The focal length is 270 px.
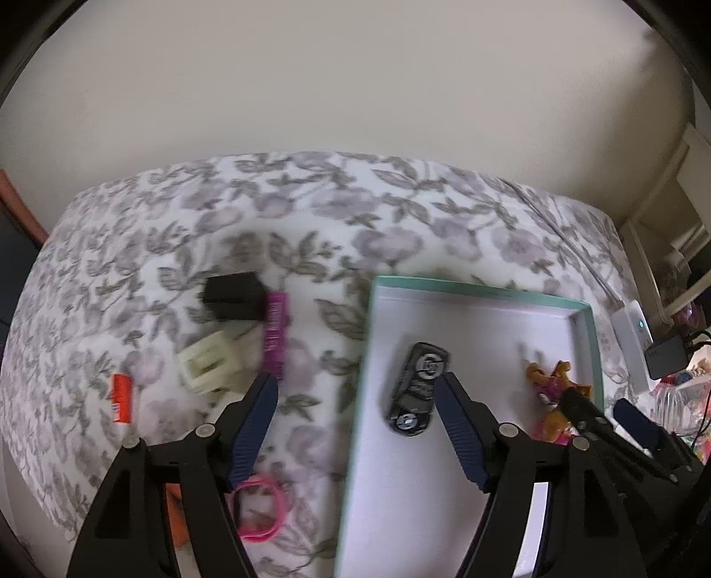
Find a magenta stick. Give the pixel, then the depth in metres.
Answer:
[276, 343], 0.221 metres

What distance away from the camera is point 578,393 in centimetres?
12.4

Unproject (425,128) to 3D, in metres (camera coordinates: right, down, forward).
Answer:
(0.097, -0.243, 0.309)

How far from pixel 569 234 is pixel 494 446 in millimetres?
368

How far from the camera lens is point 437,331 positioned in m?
0.230

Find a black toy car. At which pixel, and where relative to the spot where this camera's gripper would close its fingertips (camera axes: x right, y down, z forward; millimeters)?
(418, 387), offset (45, 23, 53)

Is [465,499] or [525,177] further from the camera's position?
[525,177]

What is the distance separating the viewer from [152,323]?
241 mm

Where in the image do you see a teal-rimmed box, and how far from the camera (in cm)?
[480, 291], 22.3 cm

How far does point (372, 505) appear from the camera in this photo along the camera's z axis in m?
0.169

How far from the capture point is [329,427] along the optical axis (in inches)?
7.88

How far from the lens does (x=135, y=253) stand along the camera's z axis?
0.944 ft

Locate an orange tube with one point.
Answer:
[121, 398]

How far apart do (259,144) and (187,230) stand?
0.181m

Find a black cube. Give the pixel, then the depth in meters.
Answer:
[236, 296], 0.208 meters

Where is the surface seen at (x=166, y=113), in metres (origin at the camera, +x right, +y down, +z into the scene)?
(-0.324, -0.331, 0.297)

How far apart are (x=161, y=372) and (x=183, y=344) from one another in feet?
0.128

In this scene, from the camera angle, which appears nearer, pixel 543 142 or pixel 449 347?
pixel 449 347

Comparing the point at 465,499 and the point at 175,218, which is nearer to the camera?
the point at 465,499

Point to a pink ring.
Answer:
(262, 511)

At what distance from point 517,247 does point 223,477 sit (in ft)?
1.081

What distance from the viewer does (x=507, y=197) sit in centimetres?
31.0

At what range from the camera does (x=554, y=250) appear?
27.2 cm
